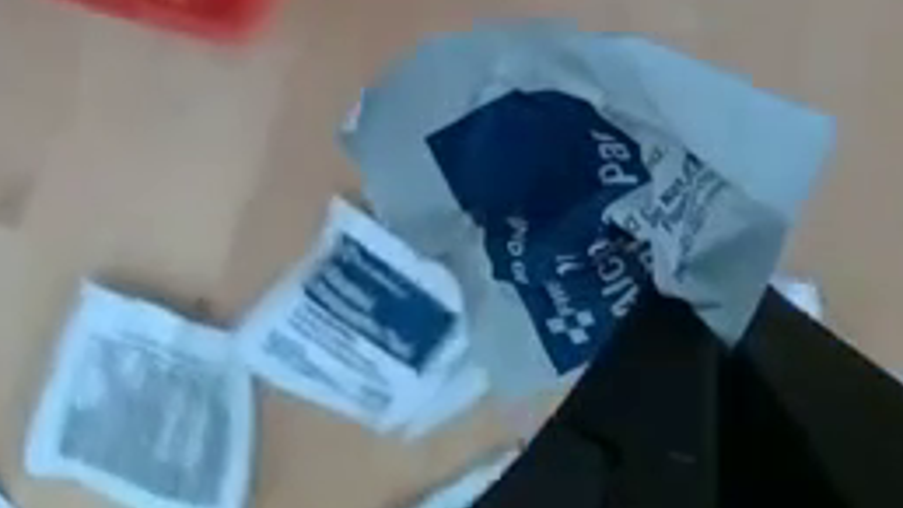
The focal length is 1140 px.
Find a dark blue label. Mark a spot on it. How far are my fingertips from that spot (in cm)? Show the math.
Where the fingertips would meet: pixel (698, 311), depth ≈ 11.0 cm
Dark blue label: pixel (533, 155), depth ≈ 11.0 cm
Ahead = object depth - fingertip depth = 11.0 - 11.0 = 0.0 cm
Right of the fingertips ≈ -1.6 cm
Down from the fingertips ≈ -1.5 cm
Total distance = √(ahead² + right² + down²) = √(0.0² + (-1.6)² + (-1.5)²) = 2.2 cm
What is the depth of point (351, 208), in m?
0.276
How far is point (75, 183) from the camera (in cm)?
26.6
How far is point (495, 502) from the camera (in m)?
0.065
